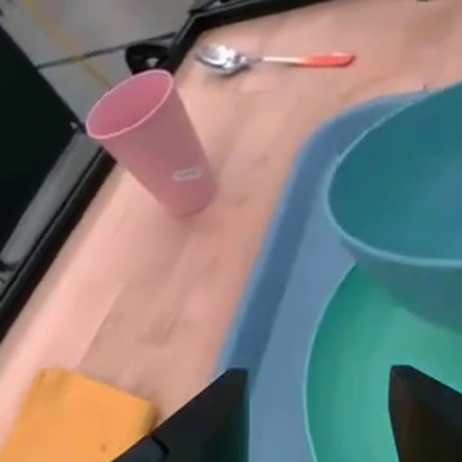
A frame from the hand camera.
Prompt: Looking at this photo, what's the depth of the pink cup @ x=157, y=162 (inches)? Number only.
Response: 16.9

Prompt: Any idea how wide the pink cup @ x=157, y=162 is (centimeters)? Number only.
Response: 7.0

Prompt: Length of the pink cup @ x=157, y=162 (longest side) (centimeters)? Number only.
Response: 12.3

